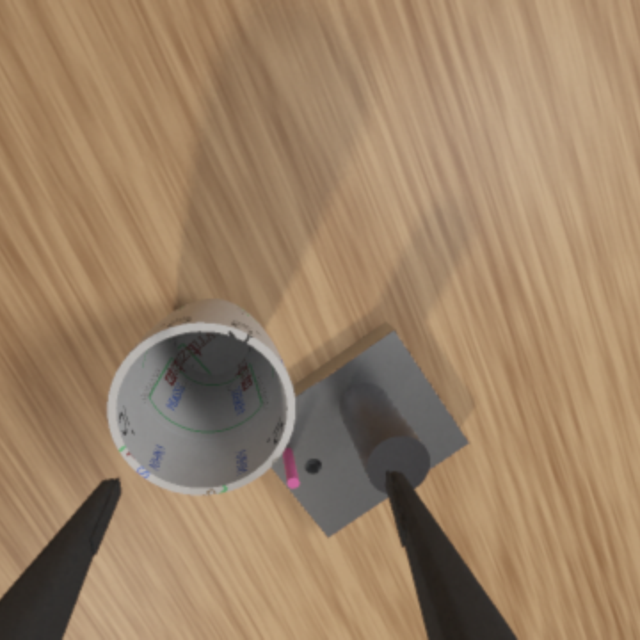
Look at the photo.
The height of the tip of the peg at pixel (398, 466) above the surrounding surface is 6 cm.
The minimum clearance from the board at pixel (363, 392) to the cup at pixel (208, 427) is 2 cm.
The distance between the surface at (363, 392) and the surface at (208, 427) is 7 cm.
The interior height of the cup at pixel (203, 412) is 8 cm.
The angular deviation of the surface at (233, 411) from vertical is 8°.
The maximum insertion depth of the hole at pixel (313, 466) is 1 cm.
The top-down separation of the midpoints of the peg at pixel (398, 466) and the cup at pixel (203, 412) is 8 cm.
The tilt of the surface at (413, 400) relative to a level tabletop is 0°.
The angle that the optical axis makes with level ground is 73°.
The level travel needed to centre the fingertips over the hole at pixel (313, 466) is 6 cm.
